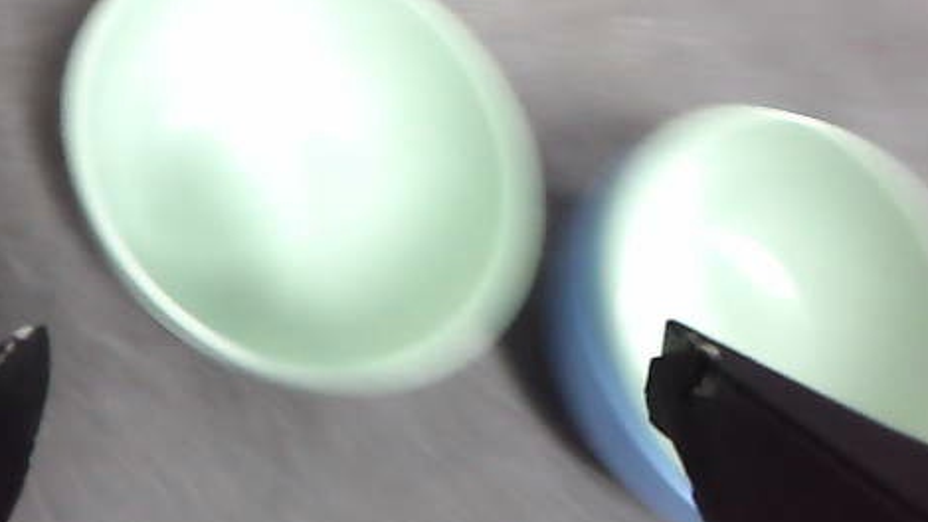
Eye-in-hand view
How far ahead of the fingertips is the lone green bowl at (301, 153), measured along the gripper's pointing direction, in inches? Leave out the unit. 7.0
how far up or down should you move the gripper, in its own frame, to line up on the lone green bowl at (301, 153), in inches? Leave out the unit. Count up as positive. -1.2
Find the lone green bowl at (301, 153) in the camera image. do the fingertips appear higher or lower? lower
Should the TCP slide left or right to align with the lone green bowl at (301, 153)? left
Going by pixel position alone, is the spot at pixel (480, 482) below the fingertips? yes
